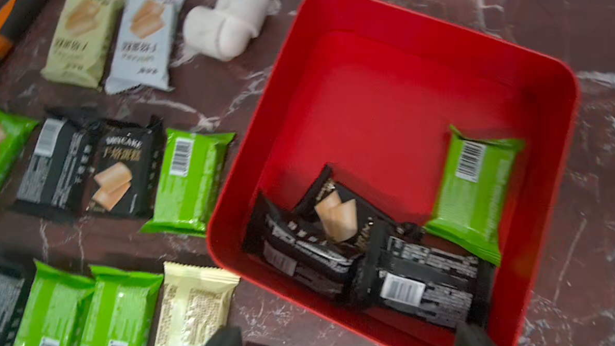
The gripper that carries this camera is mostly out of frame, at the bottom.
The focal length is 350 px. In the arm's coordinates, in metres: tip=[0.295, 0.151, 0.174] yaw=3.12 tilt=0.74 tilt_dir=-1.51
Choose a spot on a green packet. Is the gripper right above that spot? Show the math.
Green packet: at (477, 193)
Spot straight below the gripper: (362, 289)
Error right in the picture ≈ 0.079 m
Error up in the picture ≈ 0.059 m
Picture right, in the arm's axes = (cos(yaw), sin(yaw)) = (cos(3.12), sin(3.12)) = (-1.000, 0.022)
Picture up, in the arm's axes = (-sin(yaw), cos(yaw)) = (-0.022, -1.000)
Move = error right × picture right + error up × picture up = 0.079 × (-1.000, 0.022) + 0.059 × (-0.022, -1.000) = (-0.080, -0.057) m
Target = tip + move = (0.295, 0.151) + (-0.080, -0.057) = (0.215, 0.094) m
Distance to move = √((-0.080)² + (-0.057)²) = 0.098 m
Lined up (within 0.02 m)? 0.098 ≥ 0.02, so no
